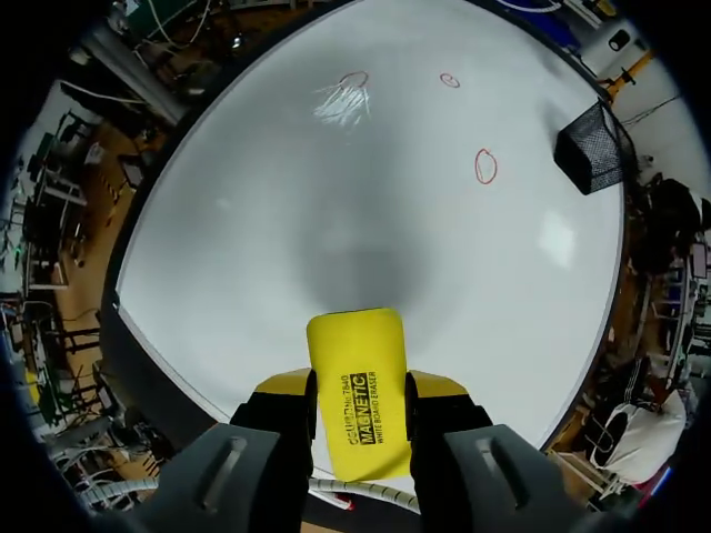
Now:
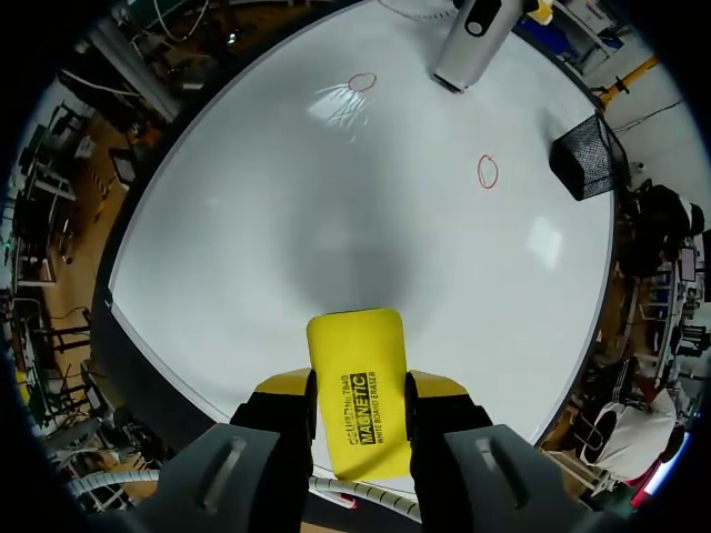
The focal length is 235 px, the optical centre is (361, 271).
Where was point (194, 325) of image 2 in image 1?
[202, 328]
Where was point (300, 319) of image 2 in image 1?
[302, 319]
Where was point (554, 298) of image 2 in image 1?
[563, 294]
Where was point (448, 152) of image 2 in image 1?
[448, 149]
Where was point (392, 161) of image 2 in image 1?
[392, 160]
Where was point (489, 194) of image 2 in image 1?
[489, 190]
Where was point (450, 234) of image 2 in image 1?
[453, 232]
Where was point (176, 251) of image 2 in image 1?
[182, 256]
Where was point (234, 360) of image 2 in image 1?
[241, 361]
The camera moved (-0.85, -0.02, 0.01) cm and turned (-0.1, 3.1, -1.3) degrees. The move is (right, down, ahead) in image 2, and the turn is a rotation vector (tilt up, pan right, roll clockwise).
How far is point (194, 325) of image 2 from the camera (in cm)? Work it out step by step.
Same point in image 1: (202, 328)
Lens distortion: too large to triangulate
Estimated depth ~ 17.3 cm
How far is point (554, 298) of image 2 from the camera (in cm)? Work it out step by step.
Same point in image 1: (563, 294)
Lens distortion: too large to triangulate
Estimated depth ~ 19.6 cm
